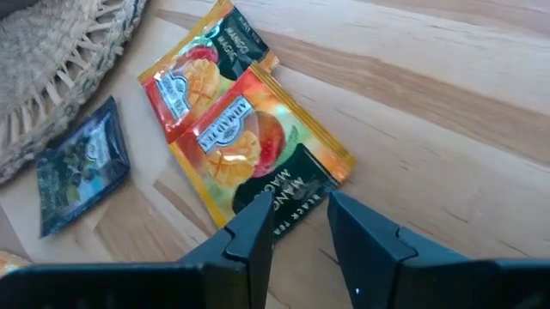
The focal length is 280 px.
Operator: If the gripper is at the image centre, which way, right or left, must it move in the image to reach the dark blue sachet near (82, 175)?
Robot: left
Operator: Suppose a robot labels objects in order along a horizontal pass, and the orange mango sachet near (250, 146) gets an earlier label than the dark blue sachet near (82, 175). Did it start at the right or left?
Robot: right
